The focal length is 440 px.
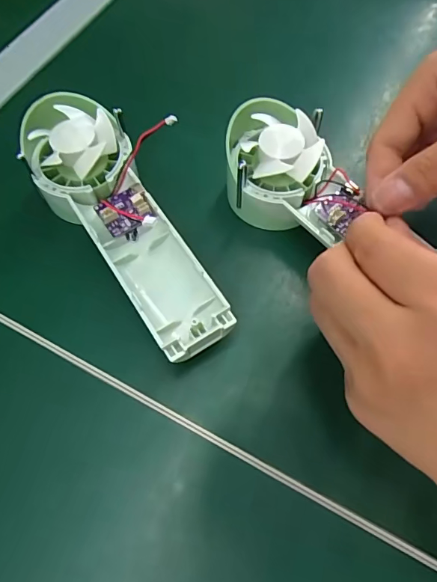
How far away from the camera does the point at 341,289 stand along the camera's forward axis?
0.553 feet

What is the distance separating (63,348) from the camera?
0.246 meters

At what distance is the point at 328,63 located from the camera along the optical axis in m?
0.566

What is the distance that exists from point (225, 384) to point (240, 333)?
3.0 centimetres

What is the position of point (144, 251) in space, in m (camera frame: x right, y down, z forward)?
(-0.043, -0.023, 0.252)

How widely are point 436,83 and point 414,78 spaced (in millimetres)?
10

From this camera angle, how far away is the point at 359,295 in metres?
0.164

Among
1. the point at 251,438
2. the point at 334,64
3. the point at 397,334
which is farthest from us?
the point at 334,64

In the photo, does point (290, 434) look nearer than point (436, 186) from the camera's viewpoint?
No

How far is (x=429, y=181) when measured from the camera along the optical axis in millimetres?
200

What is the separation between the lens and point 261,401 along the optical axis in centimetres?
23.5

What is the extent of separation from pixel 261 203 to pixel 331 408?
0.123 m

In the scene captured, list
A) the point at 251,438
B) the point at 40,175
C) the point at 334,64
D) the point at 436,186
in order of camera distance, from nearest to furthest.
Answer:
the point at 436,186
the point at 251,438
the point at 40,175
the point at 334,64

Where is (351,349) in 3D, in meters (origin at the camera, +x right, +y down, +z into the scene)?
(0.051, 0.023, 0.167)

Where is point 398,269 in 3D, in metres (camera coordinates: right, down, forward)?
(0.065, -0.008, 0.158)

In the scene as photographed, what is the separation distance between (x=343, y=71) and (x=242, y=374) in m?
0.508

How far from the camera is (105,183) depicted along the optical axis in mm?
264

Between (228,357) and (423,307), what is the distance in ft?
0.396

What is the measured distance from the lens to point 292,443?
0.228 m

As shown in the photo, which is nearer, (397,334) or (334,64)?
(397,334)

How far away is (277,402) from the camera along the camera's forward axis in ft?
0.775

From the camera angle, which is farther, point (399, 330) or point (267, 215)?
point (267, 215)
